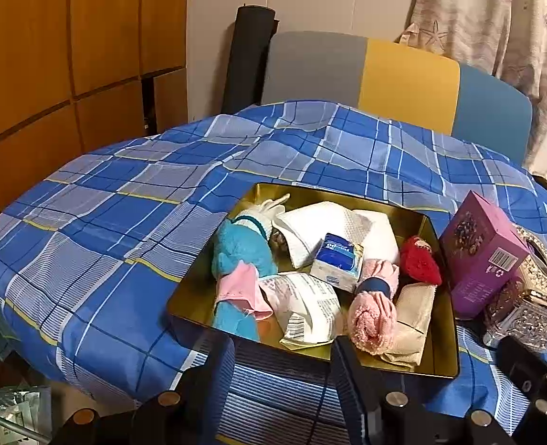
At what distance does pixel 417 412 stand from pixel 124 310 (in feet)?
1.050

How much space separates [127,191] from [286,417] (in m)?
0.500

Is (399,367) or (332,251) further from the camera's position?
(332,251)

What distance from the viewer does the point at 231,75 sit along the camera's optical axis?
3.899 feet

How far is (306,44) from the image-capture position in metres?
1.008

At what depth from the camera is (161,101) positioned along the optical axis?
1.219m

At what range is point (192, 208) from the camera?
1.560 ft

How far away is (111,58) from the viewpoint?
84.2cm

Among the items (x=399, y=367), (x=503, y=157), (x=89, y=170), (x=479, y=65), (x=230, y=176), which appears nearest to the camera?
(x=399, y=367)

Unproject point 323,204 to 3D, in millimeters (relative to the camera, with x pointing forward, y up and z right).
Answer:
(417, 27, 72)

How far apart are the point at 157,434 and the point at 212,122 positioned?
0.878m

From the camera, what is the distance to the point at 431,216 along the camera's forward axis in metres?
0.488

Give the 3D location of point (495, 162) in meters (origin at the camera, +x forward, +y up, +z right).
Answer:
(0.741, 0.225, 0.710)

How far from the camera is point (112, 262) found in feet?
1.195

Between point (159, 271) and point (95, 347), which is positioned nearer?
point (95, 347)

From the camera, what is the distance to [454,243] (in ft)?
1.025

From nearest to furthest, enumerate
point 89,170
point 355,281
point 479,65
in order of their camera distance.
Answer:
1. point 355,281
2. point 89,170
3. point 479,65

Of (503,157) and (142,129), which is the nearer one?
(503,157)

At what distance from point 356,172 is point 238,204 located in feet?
1.082

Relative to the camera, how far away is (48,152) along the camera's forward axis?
694mm

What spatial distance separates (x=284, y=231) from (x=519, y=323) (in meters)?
0.314

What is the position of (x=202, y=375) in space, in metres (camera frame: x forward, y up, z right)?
(0.085, -0.049, -0.024)

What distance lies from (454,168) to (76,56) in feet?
4.081
